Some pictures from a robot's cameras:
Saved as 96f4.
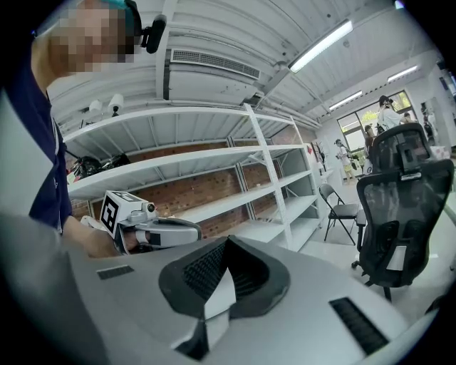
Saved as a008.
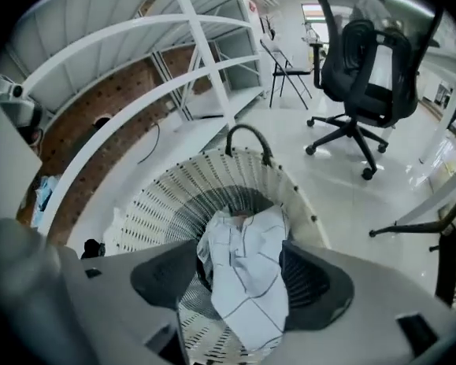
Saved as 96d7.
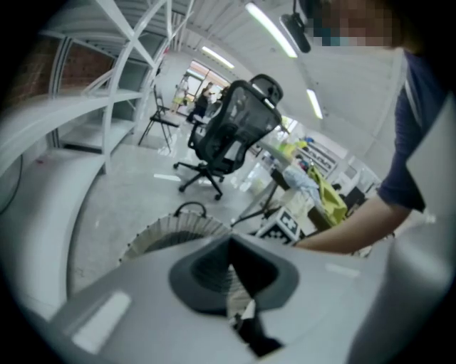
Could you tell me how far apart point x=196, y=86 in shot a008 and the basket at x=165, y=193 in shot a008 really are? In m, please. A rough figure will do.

1.6 m

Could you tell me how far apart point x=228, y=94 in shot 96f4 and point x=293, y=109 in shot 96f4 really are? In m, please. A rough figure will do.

2.5 m

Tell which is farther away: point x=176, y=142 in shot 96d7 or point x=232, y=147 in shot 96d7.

Point x=176, y=142 in shot 96d7

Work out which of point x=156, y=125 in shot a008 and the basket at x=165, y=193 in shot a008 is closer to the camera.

The basket at x=165, y=193 in shot a008

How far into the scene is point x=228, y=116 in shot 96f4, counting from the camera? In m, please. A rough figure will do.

1.0 m

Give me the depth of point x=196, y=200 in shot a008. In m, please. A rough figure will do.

0.4 m

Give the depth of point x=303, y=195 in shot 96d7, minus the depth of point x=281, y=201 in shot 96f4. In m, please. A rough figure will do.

-0.5 m

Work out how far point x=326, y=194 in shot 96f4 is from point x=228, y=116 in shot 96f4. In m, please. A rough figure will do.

1.6 m

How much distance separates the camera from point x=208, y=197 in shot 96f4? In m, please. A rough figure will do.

1.4 m

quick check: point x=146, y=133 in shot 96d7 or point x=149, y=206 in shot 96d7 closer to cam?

Point x=149, y=206 in shot 96d7

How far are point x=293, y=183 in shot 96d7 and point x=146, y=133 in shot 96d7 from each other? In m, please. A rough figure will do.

2.1 m

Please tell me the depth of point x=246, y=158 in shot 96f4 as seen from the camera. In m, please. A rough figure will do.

1.3 m

